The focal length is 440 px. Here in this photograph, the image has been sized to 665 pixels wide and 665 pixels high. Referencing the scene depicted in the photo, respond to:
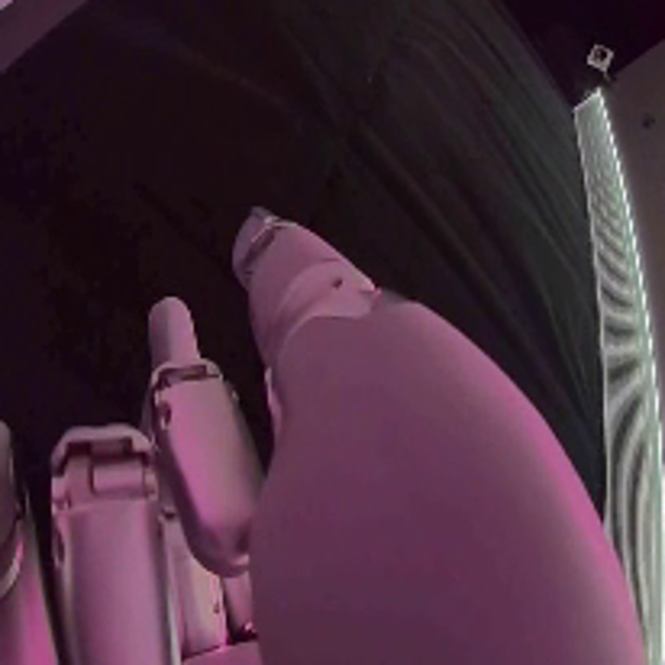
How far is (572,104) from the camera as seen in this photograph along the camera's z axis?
8.732 ft

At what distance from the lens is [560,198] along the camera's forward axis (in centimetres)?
192.4

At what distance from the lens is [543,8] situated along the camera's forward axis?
223.1 cm

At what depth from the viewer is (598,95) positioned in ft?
8.123

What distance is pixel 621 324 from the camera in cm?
181.8

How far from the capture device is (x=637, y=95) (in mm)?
2163

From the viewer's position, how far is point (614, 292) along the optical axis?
6.282 feet

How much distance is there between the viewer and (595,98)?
2501 millimetres
